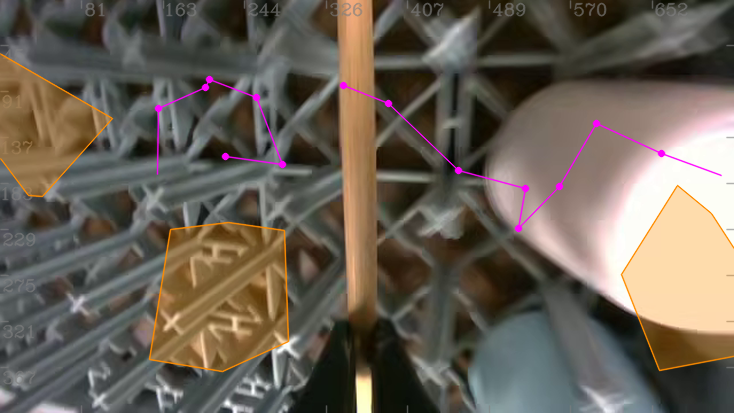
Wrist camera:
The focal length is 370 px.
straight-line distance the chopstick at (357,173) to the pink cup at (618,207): 6 cm
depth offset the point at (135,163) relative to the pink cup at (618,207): 11 cm
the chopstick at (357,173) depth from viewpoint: 8 cm
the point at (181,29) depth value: 21 cm
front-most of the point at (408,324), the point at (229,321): the point at (408,324)
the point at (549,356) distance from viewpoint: 15 cm
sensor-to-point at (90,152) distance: 23 cm
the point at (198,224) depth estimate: 24 cm
